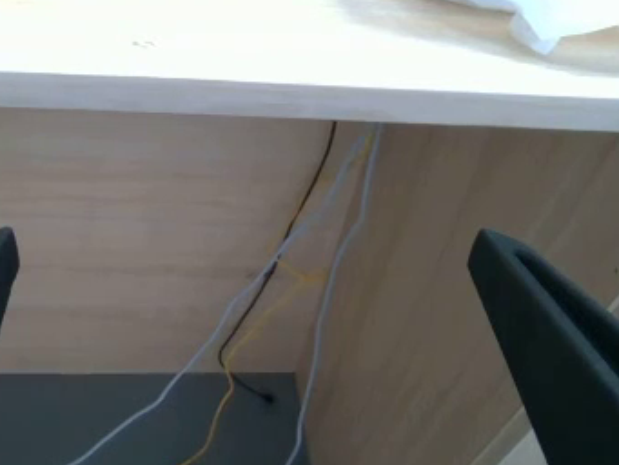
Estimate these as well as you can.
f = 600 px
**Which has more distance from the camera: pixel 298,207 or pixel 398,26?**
Pixel 298,207 sits farther back.

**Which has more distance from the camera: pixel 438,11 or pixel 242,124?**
Pixel 242,124 sits farther back.

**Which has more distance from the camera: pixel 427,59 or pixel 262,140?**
Pixel 262,140 sits farther back.

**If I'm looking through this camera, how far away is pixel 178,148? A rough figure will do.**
Somewhere near 79 centimetres.

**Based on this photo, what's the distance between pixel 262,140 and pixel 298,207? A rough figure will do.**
My estimate is 14 centimetres.

